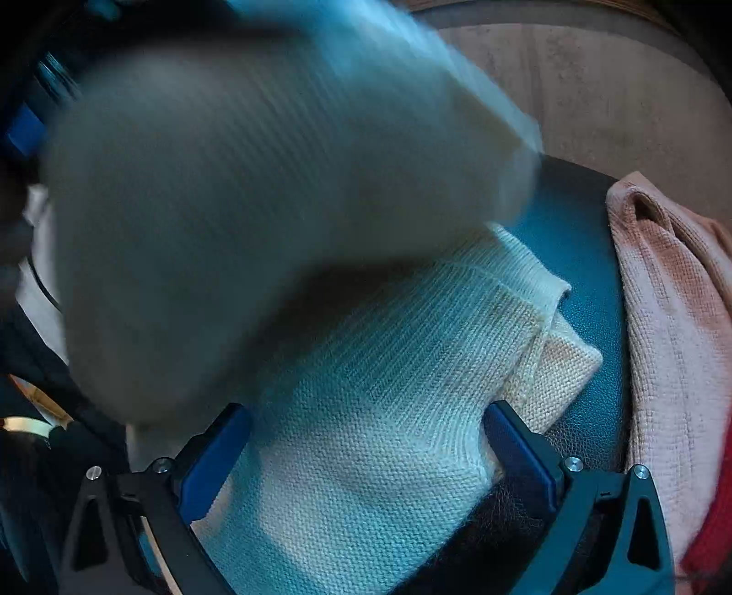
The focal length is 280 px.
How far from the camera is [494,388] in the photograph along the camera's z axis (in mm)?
127

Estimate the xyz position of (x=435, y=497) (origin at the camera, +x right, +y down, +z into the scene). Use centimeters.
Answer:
(3.2, 8.2, 10.3)

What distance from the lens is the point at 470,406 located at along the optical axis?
12.4cm

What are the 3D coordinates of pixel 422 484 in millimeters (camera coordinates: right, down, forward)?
(26, 76, 107)

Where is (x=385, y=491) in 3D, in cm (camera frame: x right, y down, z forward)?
(1.0, 8.0, 10.7)

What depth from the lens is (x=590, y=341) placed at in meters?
0.138

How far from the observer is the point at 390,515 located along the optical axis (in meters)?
0.101

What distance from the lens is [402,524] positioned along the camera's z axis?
0.321 ft

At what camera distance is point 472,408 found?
124 mm

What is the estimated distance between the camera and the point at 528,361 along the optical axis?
0.134m

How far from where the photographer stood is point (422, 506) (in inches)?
4.00

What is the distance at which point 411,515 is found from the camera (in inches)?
3.93
